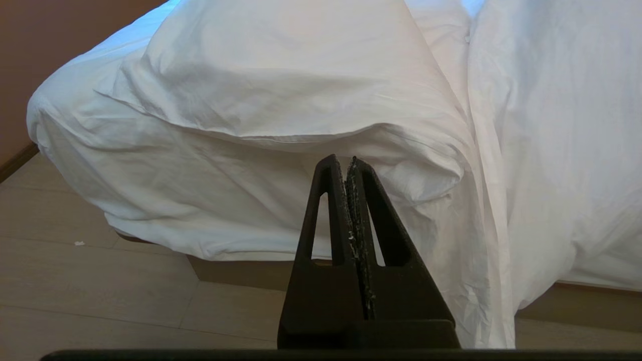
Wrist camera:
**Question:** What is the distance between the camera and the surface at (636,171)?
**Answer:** 0.341 meters

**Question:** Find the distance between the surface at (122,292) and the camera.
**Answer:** 0.862 meters

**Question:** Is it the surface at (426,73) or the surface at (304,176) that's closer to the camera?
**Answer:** The surface at (426,73)

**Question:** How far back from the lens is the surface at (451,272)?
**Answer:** 0.314 meters

